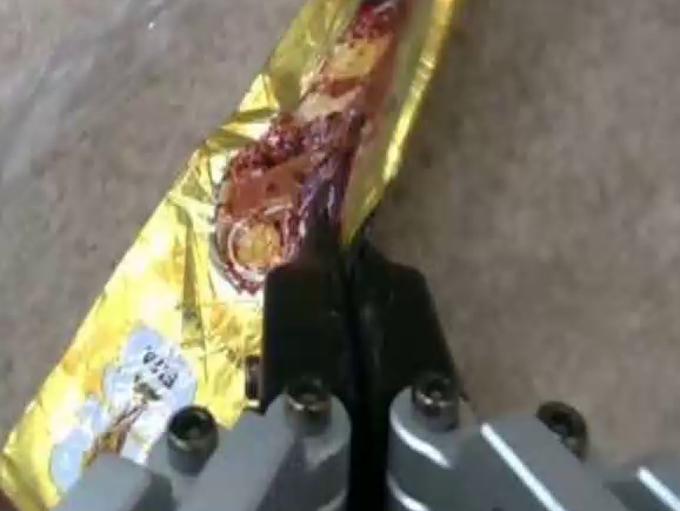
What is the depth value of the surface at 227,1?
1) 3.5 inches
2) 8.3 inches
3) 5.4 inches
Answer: 2)
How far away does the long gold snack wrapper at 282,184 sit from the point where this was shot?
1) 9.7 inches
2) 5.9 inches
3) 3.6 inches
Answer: 2)
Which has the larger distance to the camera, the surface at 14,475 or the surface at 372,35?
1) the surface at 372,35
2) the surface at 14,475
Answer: 1)
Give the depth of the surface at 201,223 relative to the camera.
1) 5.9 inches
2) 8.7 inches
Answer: 1)
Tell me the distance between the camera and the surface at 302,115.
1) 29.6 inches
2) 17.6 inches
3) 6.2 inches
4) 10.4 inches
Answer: 3)
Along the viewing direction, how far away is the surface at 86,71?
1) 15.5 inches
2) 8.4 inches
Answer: 2)
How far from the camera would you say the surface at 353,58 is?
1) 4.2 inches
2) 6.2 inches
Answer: 2)
